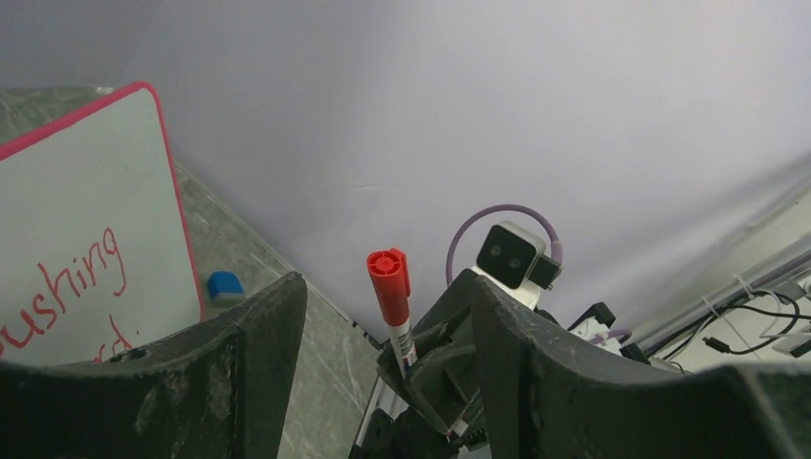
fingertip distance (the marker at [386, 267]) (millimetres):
15
